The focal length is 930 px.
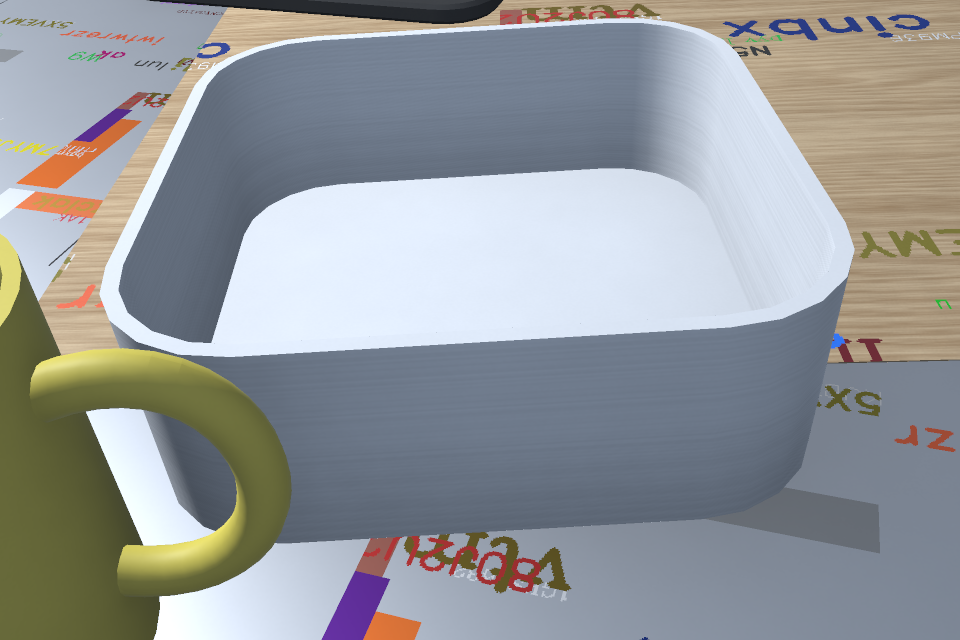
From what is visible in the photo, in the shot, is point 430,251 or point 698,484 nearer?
point 698,484

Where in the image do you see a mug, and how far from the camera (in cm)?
[77, 497], 16.6 cm

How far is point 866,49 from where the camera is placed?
417 millimetres

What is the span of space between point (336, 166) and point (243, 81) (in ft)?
0.15

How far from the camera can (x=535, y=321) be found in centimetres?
27.0

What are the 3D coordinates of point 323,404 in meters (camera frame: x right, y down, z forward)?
(-0.032, 0.017, 0.188)

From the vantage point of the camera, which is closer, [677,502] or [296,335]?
[677,502]

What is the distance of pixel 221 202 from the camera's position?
0.950 feet

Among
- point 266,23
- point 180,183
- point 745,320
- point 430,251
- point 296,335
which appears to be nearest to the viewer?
point 745,320

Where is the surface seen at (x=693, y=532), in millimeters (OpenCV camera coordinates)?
(49, 49, 213)

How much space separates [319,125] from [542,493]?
0.17m

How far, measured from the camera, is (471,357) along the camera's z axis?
0.18 metres

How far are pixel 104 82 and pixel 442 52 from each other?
0.20 m

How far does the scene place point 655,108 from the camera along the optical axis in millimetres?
319

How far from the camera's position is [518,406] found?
0.625 ft

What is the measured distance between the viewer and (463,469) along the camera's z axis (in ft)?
0.66

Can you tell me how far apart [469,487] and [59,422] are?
8.6 cm

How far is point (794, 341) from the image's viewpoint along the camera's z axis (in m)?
0.19
